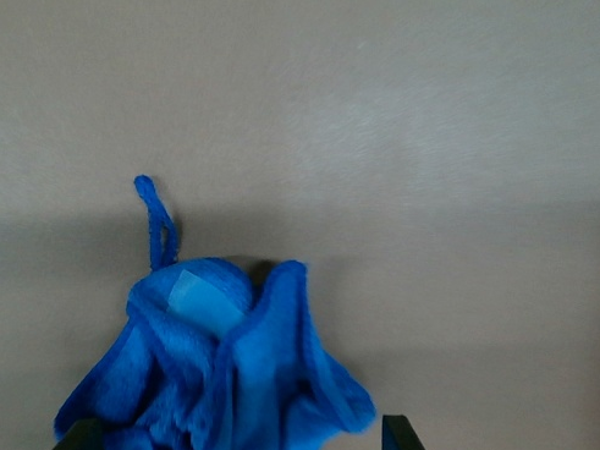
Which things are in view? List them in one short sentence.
A blue cloth, a greyish surface and two dark gripper tips are in view.

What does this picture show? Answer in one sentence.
A crumpled blue cloth with a hanging loop lies on a plain greyish surface, with dark gripper tips at the bottom edge.

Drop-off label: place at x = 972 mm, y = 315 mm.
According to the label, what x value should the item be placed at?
The label gives an x value of 972 mm.

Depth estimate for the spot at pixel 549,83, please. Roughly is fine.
About 22 cm

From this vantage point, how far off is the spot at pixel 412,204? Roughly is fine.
About 22 cm

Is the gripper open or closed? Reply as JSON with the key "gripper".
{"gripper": "open"}

